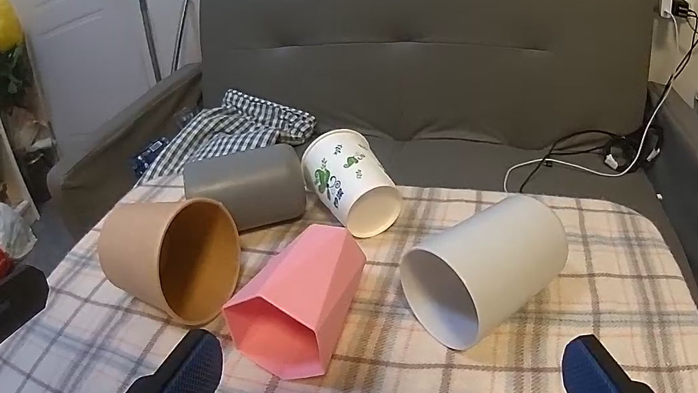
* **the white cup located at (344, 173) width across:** 5.7 cm
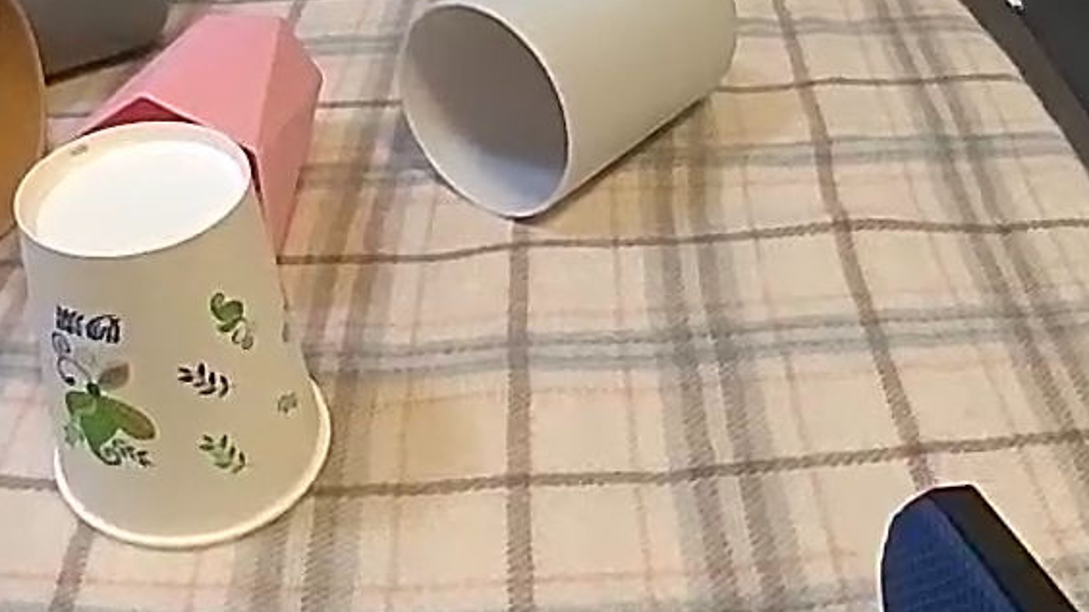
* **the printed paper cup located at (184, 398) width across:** 5.5 cm
